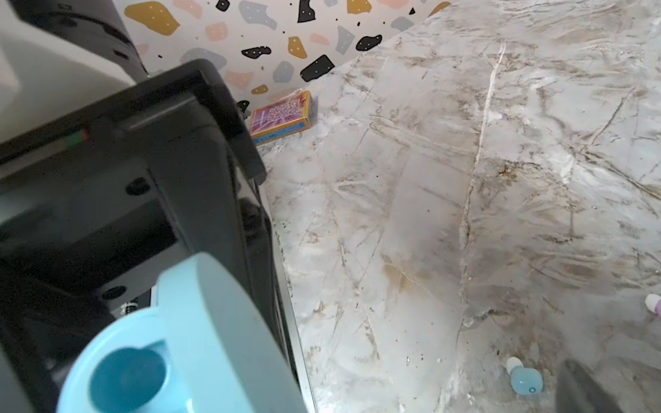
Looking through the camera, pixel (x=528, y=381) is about 274 mm away.
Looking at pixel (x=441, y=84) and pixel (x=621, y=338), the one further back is pixel (x=441, y=84).
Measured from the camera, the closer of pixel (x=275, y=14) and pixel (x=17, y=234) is pixel (x=17, y=234).
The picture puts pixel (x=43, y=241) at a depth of 124 mm.
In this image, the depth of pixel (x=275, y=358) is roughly 89 mm.
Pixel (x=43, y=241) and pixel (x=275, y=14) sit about 583 mm from each other.
